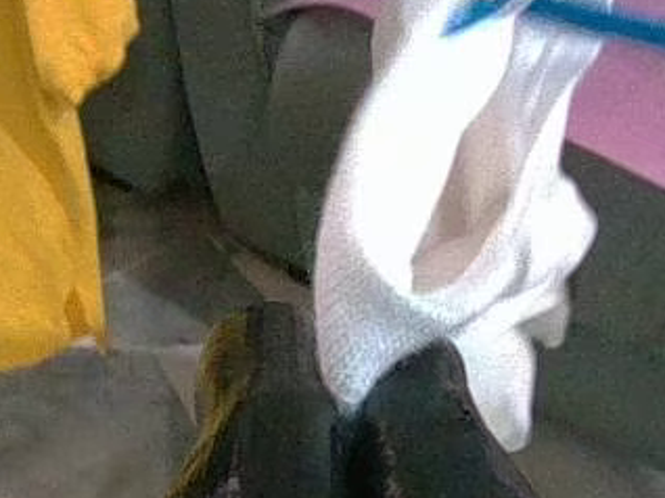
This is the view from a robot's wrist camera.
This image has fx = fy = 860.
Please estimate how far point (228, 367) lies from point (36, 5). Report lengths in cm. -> 56 centimetres
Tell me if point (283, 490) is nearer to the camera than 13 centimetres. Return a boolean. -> true
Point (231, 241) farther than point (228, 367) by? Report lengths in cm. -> 108 centimetres
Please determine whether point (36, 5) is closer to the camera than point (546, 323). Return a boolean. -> false
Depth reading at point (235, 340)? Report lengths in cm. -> 8 centimetres
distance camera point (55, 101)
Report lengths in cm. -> 64 centimetres
